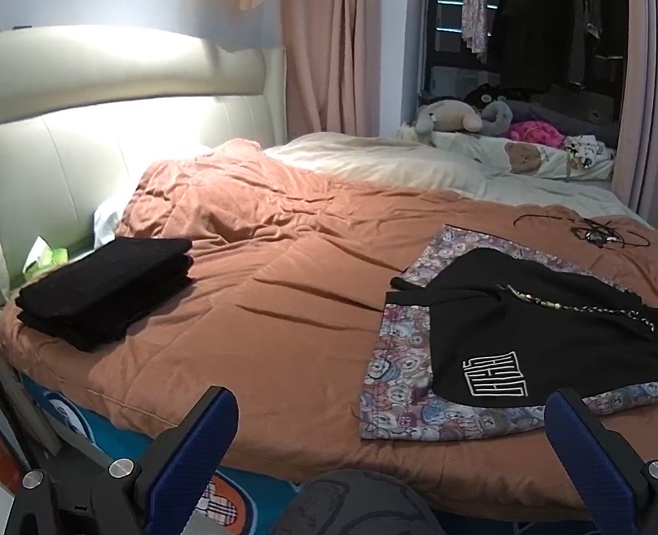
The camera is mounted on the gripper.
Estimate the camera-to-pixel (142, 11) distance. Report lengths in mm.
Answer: Approx. 889 mm.
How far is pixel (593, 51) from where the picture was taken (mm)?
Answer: Approx. 1477 mm.
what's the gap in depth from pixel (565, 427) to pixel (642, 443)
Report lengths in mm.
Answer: Approx. 170 mm.
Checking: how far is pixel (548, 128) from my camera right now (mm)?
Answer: Approx. 1610 mm.
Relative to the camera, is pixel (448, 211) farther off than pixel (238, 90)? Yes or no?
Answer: No.
